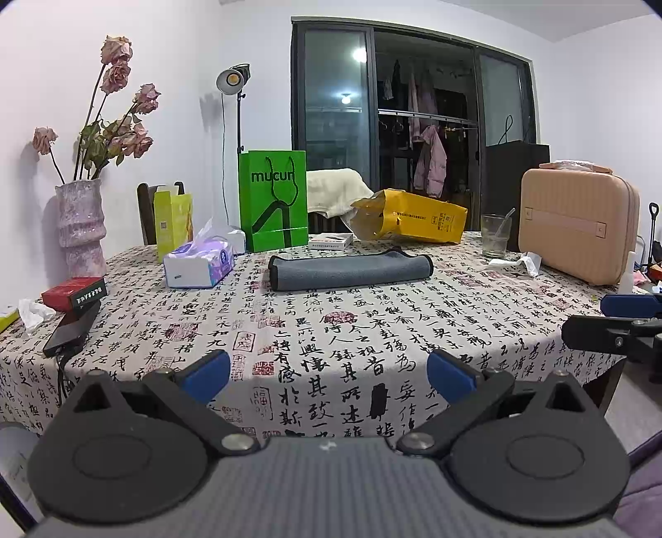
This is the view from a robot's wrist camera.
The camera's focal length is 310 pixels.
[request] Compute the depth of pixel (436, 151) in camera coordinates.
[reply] Maybe 2840 mm.
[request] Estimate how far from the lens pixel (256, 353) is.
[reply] That's 329 mm.
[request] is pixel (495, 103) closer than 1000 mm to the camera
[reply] No
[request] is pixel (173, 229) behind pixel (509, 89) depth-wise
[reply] No
